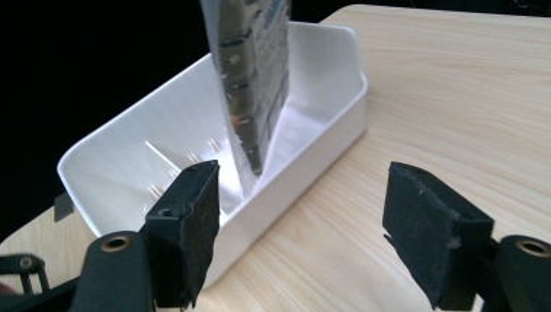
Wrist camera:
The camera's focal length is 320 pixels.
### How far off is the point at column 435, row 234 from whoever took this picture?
About 7 cm.

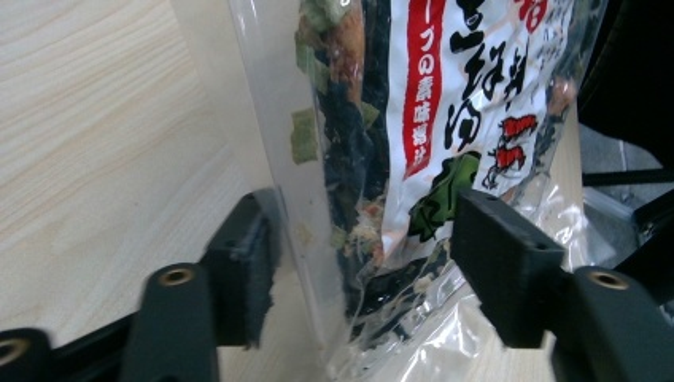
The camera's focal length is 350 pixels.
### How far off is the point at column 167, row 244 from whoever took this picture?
About 15 cm.

